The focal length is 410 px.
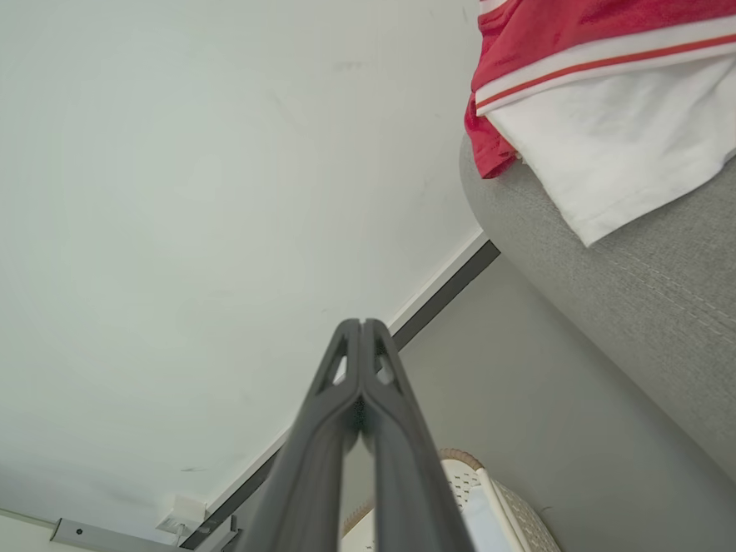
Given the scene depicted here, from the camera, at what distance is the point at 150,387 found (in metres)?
0.811

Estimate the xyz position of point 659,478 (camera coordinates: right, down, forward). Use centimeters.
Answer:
(31.2, 21.6, 41.2)

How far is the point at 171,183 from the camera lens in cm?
63.8

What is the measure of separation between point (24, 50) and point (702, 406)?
2.597 ft

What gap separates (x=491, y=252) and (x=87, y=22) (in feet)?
2.337

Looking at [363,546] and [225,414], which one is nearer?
[363,546]

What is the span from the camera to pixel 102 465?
89.4 cm

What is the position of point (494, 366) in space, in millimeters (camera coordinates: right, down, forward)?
(206, 149, 663)

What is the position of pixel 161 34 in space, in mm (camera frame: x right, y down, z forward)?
(-276, -321, 550)

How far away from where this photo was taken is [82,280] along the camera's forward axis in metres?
0.686

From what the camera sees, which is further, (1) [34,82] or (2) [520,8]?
(1) [34,82]

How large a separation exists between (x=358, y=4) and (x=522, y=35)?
416 mm

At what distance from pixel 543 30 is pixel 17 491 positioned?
51.87 inches

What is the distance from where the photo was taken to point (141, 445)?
88.2 centimetres

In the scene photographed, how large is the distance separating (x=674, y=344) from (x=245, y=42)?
1.983 ft

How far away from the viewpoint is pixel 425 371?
0.781 metres

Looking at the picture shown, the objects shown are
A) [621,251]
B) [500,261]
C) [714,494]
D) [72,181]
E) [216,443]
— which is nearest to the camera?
[621,251]

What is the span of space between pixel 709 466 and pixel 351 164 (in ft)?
1.964

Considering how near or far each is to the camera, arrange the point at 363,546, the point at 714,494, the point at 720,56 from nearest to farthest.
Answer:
the point at 720,56 < the point at 714,494 < the point at 363,546

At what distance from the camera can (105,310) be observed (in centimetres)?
71.8

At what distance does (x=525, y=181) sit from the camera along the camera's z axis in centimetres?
31.6

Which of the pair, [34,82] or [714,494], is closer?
[714,494]

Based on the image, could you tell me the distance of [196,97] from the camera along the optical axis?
0.591 meters
